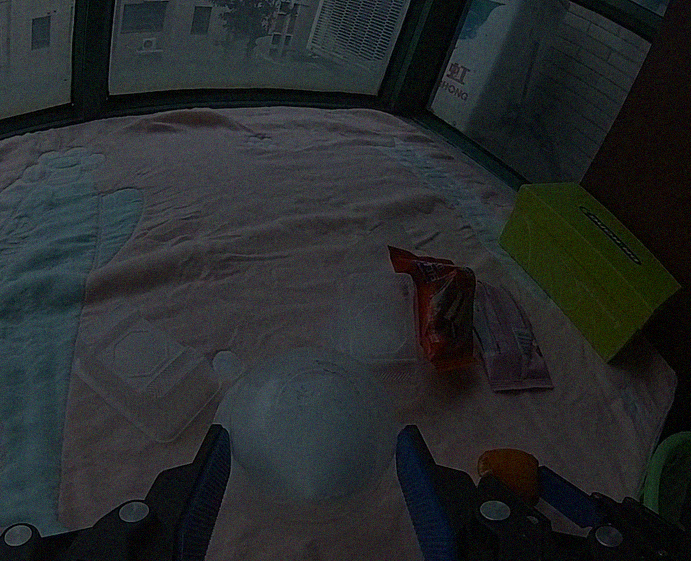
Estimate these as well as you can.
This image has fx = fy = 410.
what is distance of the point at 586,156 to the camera 105.4 centimeters
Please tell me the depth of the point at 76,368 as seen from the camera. 20.8 centimeters
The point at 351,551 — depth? 17.8 centimeters
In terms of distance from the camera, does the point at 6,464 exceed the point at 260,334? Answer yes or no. No
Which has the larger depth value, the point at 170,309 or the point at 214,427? The point at 170,309
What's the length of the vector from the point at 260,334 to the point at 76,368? 12.8 centimeters
